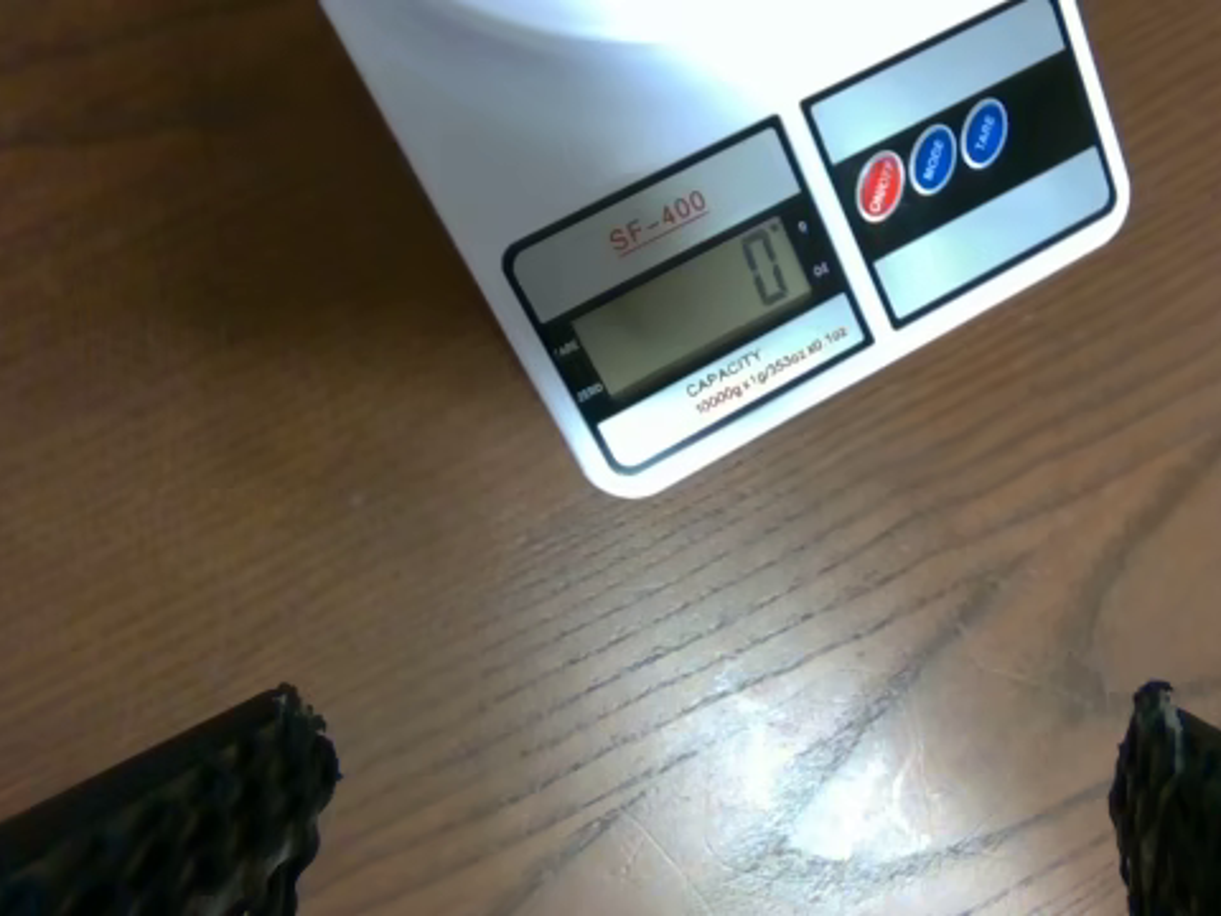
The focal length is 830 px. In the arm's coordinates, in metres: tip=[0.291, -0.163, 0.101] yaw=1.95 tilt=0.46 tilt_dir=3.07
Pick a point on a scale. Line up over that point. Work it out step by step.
Scale: pixel (754, 187)
Where the gripper would land: (630, 577)
Gap right in the image ≈ 0.024 m
Gap up in the image ≈ 0.088 m
Image right, in the arm's axes = (cos(yaw), sin(yaw)) = (cos(1.95), sin(1.95)) = (-0.370, 0.929)
Image up, in the arm's axes = (-sin(yaw), cos(yaw)) = (-0.929, -0.370)
Move = gap right × image right + gap up × image up = 0.024 × (-0.370, 0.929) + 0.088 × (-0.929, -0.370) = (-0.091, -0.010) m
New position = tip + move = (0.291, -0.163) + (-0.091, -0.010) = (0.200, -0.173) m
Distance to move = √((-0.091)² + (-0.010)²) = 0.092 m
Already lined up (within 0.02 m)? 0.092 ≥ 0.02, so no
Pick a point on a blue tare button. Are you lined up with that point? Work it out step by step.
Blue tare button: pixel (934, 148)
Where the gripper would land: (630, 577)
Gap right in the image ≈ 0.067 m
Gap up in the image ≈ 0.100 m
Image right, in the arm's axes = (cos(yaw), sin(yaw)) = (cos(1.95), sin(1.95)) = (-0.370, 0.929)
Image up, in the arm's axes = (-sin(yaw), cos(yaw)) = (-0.929, -0.370)
Move = gap right × image right + gap up × image up = 0.067 × (-0.370, 0.929) + 0.100 × (-0.929, -0.370) = (-0.118, 0.025) m
New position = tip + move = (0.291, -0.163) + (-0.118, 0.025) = (0.173, -0.138) m
Distance to move = √((-0.118)² + 0.025²) = 0.121 m
Lined up (within 0.02 m)? 0.121 ≥ 0.02, so no
